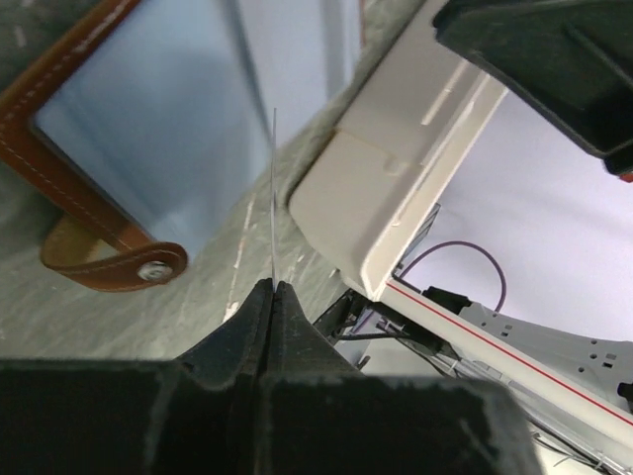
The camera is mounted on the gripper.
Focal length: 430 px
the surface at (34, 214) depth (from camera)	12.0 centimetres.
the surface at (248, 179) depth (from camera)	18.7 centimetres.
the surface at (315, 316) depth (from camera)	46.5 centimetres.
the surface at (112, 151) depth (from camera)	11.7 centimetres.
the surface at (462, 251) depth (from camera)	87.5 centimetres.
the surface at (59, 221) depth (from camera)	12.4 centimetres.
